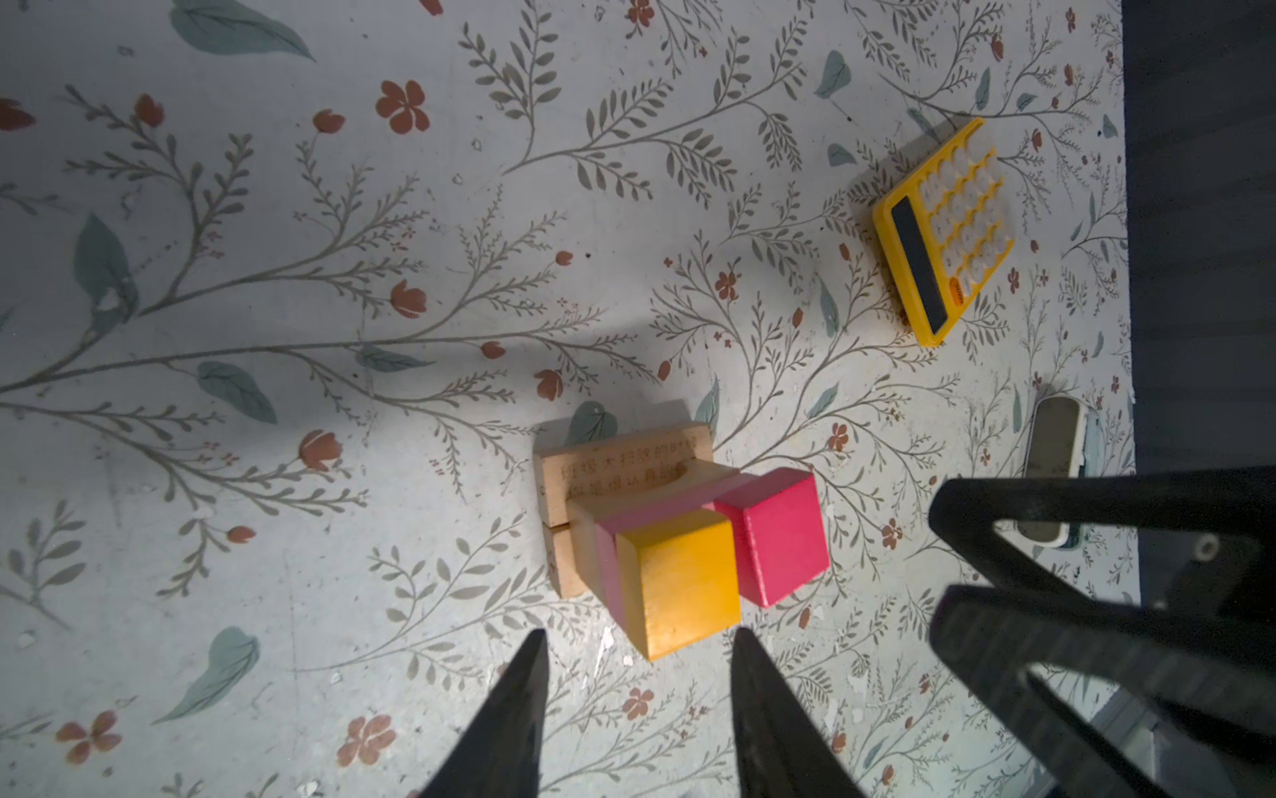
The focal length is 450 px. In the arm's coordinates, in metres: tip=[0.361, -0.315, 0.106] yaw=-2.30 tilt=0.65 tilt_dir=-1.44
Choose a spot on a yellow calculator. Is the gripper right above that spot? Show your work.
Yellow calculator: pixel (942, 227)
Going straight down, the gripper lands at: (529, 542)
Offset right in the picture: about 0.235 m
Offset up in the picture: about 0.147 m
Picture right, in the arm's axes = (cos(yaw), sin(yaw)) = (cos(-2.30), sin(-2.30)) = (-0.666, -0.746)
Picture up, in the arm's axes = (-sin(yaw), cos(yaw)) = (0.746, -0.666)
Move = offset right * picture right + offset up * picture up = 0.235 * (-0.666, -0.746) + 0.147 * (0.746, -0.666) = (-0.047, -0.273) m
Goal = tip + move = (0.361, -0.315) + (-0.047, -0.273) = (0.314, -0.588) m
Length of the move = sqrt((-0.047)^2 + (-0.273)^2) = 0.277 m
Lined up (within 0.02 m)? 0.277 >= 0.02, so no
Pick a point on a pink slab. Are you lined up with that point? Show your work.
Pink slab: pixel (606, 553)
Going straight down, the gripper lands at: (529, 542)
Offset right in the picture: about 0.010 m
Offset up in the picture: about 0.009 m (as if seen from straight overhead; perspective puts the point's pixel below the landing spot)
Picture right, in the arm's axes = (cos(yaw), sin(yaw)) = (cos(-2.30), sin(-2.30)) = (-0.666, -0.746)
Picture up, in the arm's axes = (-sin(yaw), cos(yaw)) = (0.746, -0.666)
Move = offset right * picture right + offset up * picture up = 0.010 * (-0.666, -0.746) + 0.009 * (0.746, -0.666) = (0.000, -0.013) m
Goal = tip + move = (0.361, -0.315) + (0.000, -0.013) = (0.361, -0.328) m
Length of the move = sqrt(0.000^2 + (-0.013)^2) = 0.013 m
Lined up (within 0.02 m)? 0.013 < 0.02, so yes
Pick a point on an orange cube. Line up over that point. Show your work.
Orange cube: pixel (682, 586)
Going straight down, the gripper lands at: (529, 542)
Offset right in the picture: about 0.023 m
Offset up in the picture: about 0.004 m
Picture right, in the arm's axes = (cos(yaw), sin(yaw)) = (cos(-2.30), sin(-2.30)) = (-0.666, -0.746)
Picture up, in the arm's axes = (-sin(yaw), cos(yaw)) = (0.746, -0.666)
Move = offset right * picture right + offset up * picture up = 0.023 * (-0.666, -0.746) + 0.004 * (0.746, -0.666) = (-0.012, -0.020) m
Goal = tip + move = (0.361, -0.315) + (-0.012, -0.020) = (0.349, -0.335) m
Length of the move = sqrt((-0.012)^2 + (-0.020)^2) = 0.023 m
Lined up before moving (within 0.02 m)? 0.023 >= 0.02, so no
